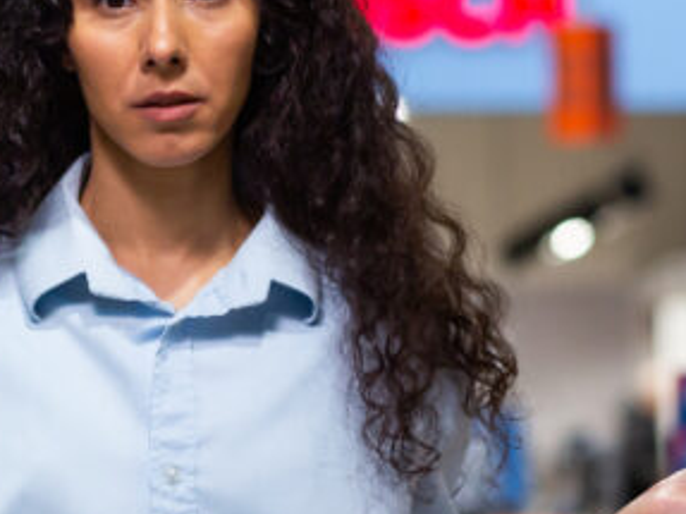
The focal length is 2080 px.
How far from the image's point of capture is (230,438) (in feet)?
6.05

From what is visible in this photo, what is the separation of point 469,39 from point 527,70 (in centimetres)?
356

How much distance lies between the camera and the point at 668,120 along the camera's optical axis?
13.4 meters

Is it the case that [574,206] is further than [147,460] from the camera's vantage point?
Yes

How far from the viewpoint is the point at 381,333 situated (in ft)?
6.44

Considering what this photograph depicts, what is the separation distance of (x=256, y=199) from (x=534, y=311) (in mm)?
11846

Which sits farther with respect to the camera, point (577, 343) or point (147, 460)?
point (577, 343)

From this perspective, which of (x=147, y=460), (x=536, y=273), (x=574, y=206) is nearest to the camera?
(x=147, y=460)

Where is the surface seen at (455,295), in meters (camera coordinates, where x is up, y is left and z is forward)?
(-0.04, -0.11, 2.04)

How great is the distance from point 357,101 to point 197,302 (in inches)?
11.9

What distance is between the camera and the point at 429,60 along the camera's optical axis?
12.9 meters

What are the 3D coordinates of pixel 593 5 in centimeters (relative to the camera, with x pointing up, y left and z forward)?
(155, -155, 1326)

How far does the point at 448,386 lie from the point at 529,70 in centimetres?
1153

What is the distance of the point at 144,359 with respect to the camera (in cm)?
187

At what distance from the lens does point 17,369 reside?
6.14ft

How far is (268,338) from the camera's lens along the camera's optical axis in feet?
6.29

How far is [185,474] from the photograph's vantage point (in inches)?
71.6

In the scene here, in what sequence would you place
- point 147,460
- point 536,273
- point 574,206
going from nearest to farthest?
1. point 147,460
2. point 574,206
3. point 536,273

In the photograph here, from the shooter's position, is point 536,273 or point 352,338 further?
point 536,273

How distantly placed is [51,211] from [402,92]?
1.26 feet

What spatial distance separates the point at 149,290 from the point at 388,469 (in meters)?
0.27

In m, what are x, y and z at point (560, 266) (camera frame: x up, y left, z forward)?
(-0.07, -1.40, 13.69)

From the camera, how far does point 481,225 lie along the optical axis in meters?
13.4
